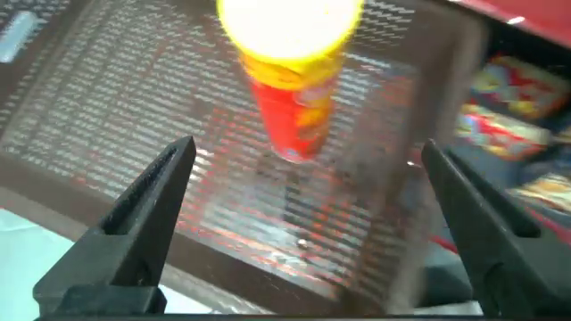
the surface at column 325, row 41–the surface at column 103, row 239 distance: 4.7 inches
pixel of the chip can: column 294, row 98
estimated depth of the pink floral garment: no pink floral garment in view
